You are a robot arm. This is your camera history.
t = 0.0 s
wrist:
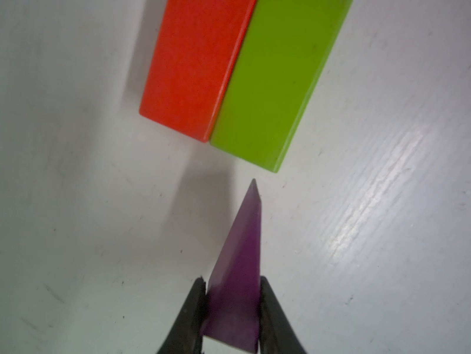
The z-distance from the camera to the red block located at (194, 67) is 7.1 cm.
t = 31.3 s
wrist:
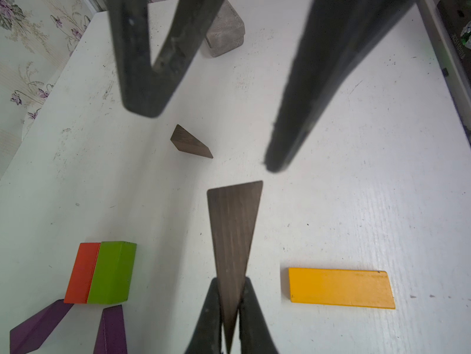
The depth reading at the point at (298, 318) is 20.1 cm.
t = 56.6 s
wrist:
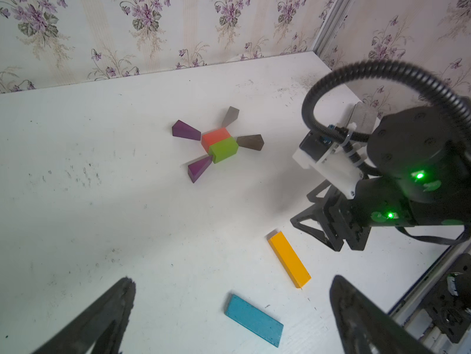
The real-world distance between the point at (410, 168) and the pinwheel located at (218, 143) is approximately 33.0 cm.
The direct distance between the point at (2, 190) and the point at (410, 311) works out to 75.5 cm.
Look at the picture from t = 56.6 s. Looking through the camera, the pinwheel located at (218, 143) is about 43.2 cm away.
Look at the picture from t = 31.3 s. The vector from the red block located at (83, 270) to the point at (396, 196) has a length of 36.3 cm.
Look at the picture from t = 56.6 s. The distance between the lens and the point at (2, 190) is 32.7 cm.
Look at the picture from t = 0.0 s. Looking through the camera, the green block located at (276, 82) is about 7.0 cm away.
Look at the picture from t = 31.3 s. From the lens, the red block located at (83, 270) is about 22.5 cm away.
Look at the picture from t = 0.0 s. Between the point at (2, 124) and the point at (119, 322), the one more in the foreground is the point at (2, 124).
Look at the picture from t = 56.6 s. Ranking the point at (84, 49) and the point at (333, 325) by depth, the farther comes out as the point at (84, 49).
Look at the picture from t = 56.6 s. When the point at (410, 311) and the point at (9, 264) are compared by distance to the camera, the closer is the point at (9, 264).
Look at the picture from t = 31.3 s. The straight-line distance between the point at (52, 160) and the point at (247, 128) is 34.4 cm.
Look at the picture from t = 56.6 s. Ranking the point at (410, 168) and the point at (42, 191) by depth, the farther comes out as the point at (42, 191).
